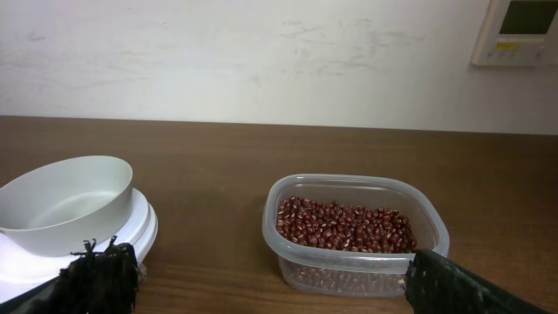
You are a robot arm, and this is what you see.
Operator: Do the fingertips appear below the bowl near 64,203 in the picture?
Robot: yes
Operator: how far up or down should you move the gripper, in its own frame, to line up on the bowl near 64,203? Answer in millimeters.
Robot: down by 109 mm
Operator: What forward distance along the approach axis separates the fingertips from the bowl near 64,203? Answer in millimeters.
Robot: 192 mm
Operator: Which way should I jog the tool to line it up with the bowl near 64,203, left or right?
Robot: left
